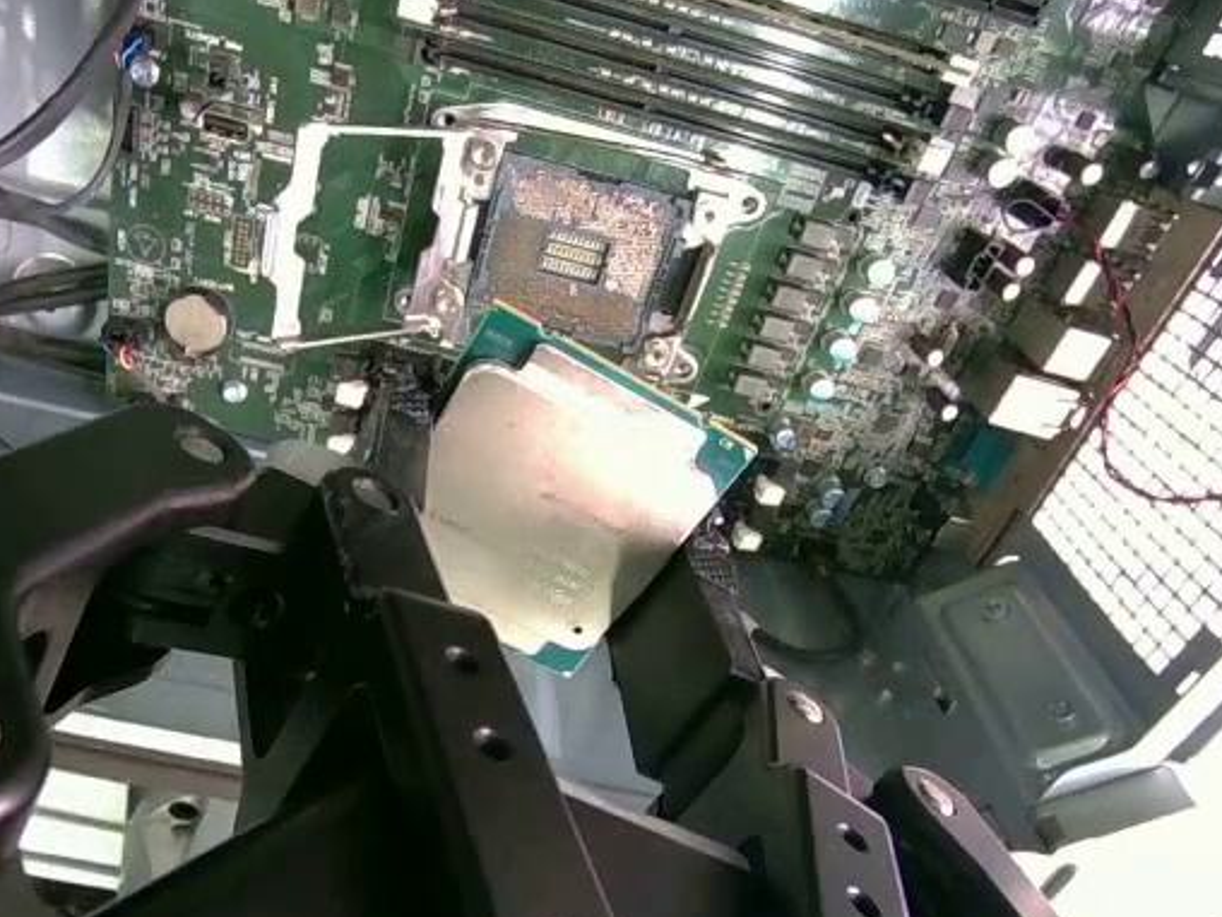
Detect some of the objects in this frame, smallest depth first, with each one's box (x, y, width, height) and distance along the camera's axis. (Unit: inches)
- black RAM slot: [464, 5, 426, 139]; 10.7 in
- black cable: [753, 566, 111, 98]; 12.8 in

